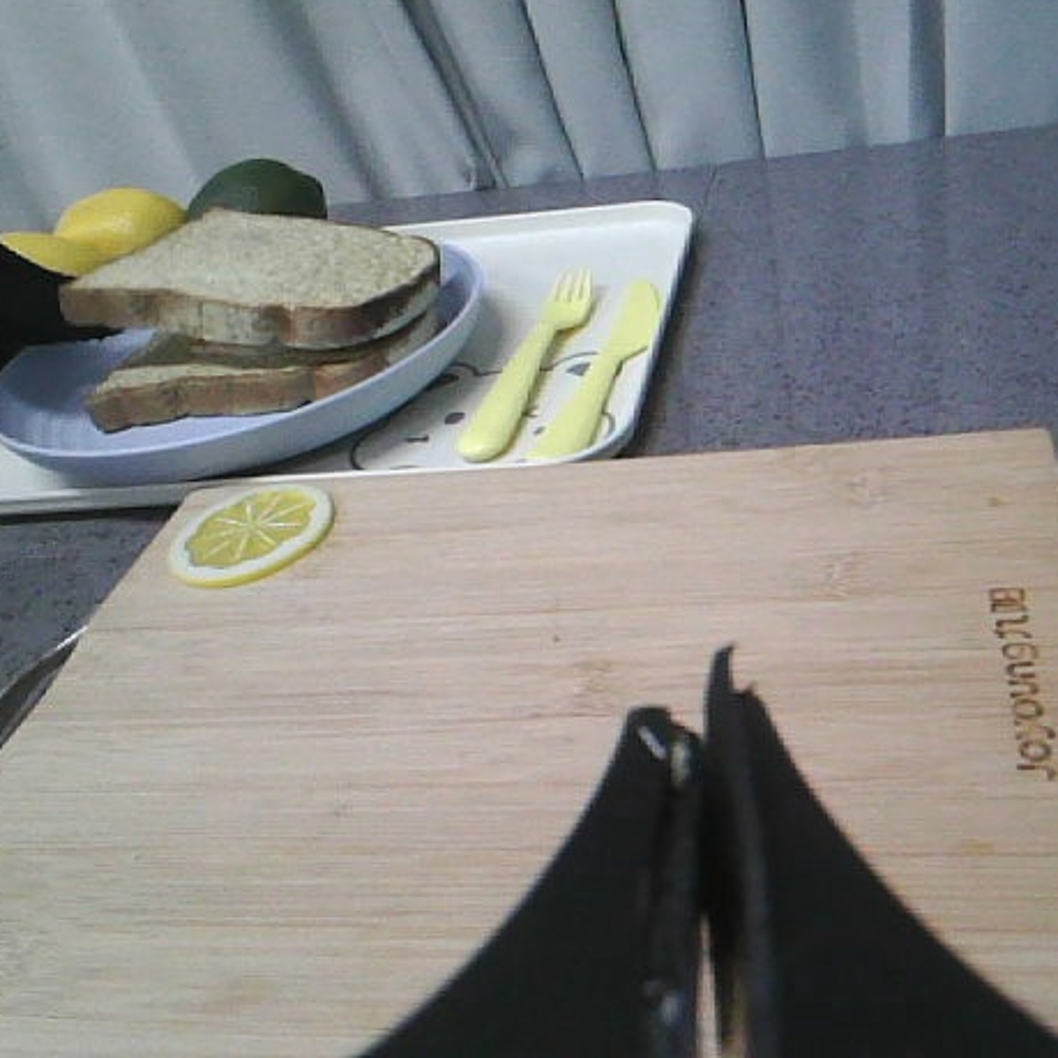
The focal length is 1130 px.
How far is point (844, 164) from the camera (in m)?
0.69
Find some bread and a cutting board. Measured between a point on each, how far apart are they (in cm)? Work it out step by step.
Bread: pixel (257, 280), depth: about 49.7 cm
Cutting board: pixel (286, 787), depth: about 31.4 cm
Difference across the image: about 18.7 cm
Depth difference = 49.7 - 31.4 = 18.3 cm
Total distance = sqrt(difference across the image^2 + depth difference^2) = sqrt(18.7^2 + 18.3^2) = 26.2 cm
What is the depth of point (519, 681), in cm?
33.4
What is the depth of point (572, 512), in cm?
39.9
